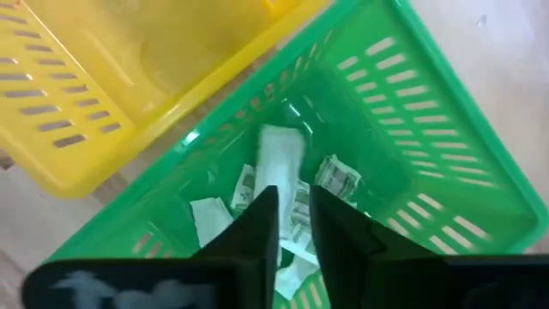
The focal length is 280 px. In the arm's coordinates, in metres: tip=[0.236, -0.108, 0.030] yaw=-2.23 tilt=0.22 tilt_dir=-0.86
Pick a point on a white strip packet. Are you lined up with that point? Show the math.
White strip packet: pixel (281, 154)
Going straight down, the gripper lands at: (291, 180)
Error right in the image ≈ -0.005 m
Error up in the image ≈ 0.014 m
Image right, in the arm's axes = (cos(yaw), sin(yaw)) = (cos(-2.23), sin(-2.23)) = (-0.612, -0.790)
Image up, in the arm's axes = (-sin(yaw), cos(yaw)) = (0.790, -0.612)
Move = error right · image right + error up · image up = -0.005 · (-0.612, -0.790) + 0.014 · (0.790, -0.612) = (0.014, -0.005) m
Goal = tip + move = (0.236, -0.108) + (0.014, -0.005) = (0.250, -0.113) m
Length of the move = √(0.014² + (-0.005)²) = 0.015 m
Lined up (within 0.02 m)? 0.015 < 0.02, so yes
